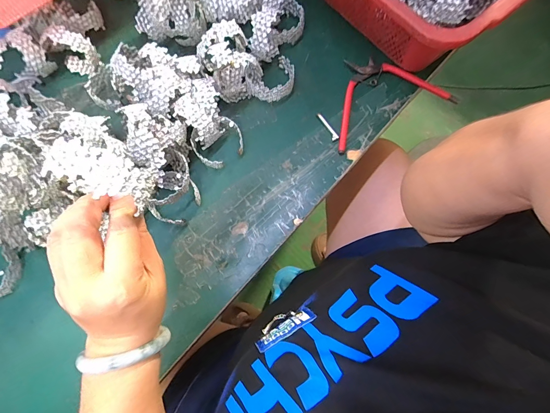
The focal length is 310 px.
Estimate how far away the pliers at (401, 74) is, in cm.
40.0
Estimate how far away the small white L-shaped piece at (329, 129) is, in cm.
39.5
